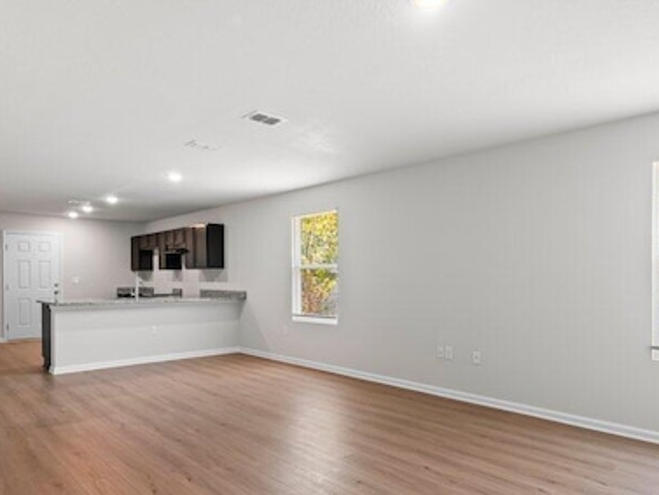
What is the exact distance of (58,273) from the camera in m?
9.22

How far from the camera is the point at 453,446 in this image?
11.4 ft

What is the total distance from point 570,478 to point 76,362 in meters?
5.66

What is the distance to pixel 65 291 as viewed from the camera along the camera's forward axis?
9277mm

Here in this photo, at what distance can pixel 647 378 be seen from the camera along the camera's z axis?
12.3ft

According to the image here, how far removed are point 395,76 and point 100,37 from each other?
1.68 meters

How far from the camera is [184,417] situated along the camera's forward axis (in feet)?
13.4

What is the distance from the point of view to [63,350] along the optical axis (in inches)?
232

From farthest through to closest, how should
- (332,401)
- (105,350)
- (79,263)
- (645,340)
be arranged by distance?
(79,263) → (105,350) → (332,401) → (645,340)

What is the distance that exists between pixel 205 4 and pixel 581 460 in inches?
139

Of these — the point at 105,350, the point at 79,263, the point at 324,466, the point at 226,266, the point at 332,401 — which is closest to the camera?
the point at 324,466

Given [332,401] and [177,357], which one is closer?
[332,401]

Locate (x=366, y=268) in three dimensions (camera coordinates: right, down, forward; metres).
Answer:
(0.43, 0.27, 5.88)

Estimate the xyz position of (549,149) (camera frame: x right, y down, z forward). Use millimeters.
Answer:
(1885, -826, 4372)

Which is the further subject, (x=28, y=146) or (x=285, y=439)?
(x=28, y=146)

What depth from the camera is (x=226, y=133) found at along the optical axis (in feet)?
13.8

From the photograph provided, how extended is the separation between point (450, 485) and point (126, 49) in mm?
3080

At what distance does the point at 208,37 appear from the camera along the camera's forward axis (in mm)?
2548

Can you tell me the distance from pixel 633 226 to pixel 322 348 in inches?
149

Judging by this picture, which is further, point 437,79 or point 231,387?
point 231,387

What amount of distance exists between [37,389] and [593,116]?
19.3 feet

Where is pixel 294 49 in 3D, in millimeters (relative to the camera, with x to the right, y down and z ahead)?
(-198, -1056, 2695)

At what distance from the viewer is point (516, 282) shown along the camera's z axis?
14.9 feet
